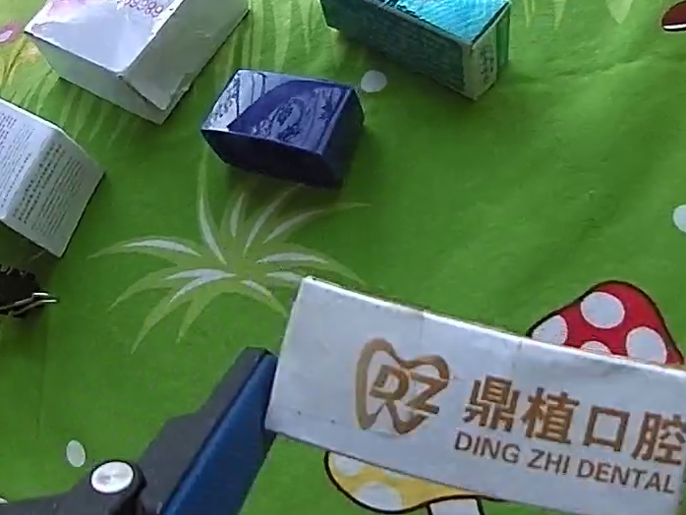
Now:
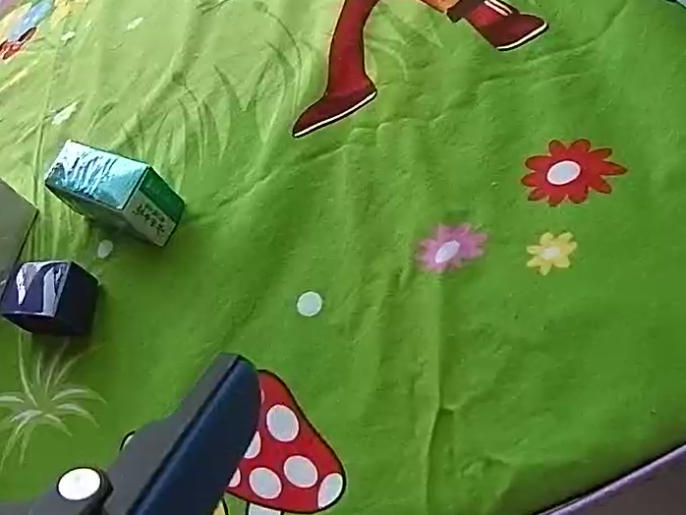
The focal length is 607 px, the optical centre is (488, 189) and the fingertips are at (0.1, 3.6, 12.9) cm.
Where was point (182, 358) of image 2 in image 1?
[510, 247]
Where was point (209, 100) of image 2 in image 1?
out of view
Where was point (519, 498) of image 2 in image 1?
out of view
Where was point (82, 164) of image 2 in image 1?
out of view
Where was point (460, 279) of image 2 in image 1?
out of view
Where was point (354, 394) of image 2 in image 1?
out of view
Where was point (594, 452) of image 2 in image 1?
out of view
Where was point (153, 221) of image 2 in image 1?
[486, 68]
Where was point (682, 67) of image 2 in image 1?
out of view
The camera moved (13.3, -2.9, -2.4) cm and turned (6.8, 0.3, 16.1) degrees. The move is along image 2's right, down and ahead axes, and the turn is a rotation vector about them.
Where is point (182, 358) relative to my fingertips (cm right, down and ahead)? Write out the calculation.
Match in image 1: (510, 247)
Lens distortion: too large to triangulate
Estimated depth ≈ 21.0 cm
Right of the camera ≈ -12.1 cm
Down from the camera ≈ 6.7 cm
From the fingertips = (right, down, depth) - fingertips = (-12.1, 6.7, 21.0) - (0.1, 3.6, 12.9) = (-12.2, 3.1, 8.1) cm
Would the fingertips close on that exact spot? no
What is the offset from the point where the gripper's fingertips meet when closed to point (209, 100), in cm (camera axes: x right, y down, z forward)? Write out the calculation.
Match in image 1: out of view, so can't triangulate
Estimated depth ≈ 28.0 cm
Right of the camera ≈ -14.0 cm
Down from the camera ≈ -4.5 cm
From the fingertips = (right, down, depth) - fingertips = (-14.0, -4.5, 28.0) - (0.1, 3.6, 12.9) = (-14.1, -8.1, 15.1) cm
Would the fingertips close on that exact spot? no
